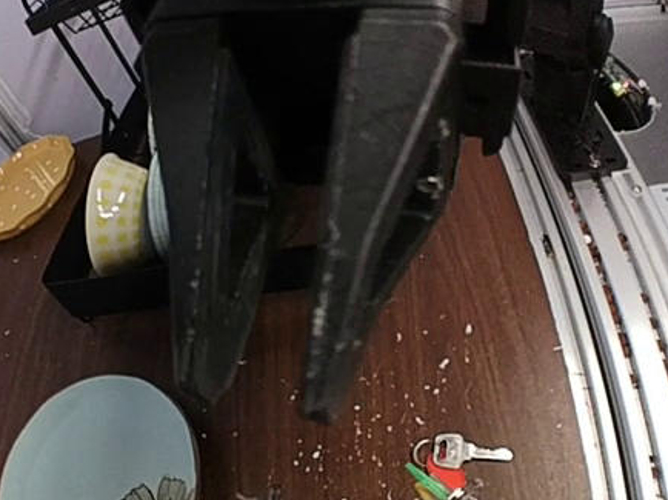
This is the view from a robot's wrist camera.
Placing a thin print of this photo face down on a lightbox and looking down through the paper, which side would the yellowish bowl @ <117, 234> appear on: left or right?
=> Right
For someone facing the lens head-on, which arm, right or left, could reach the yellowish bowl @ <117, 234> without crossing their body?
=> Right
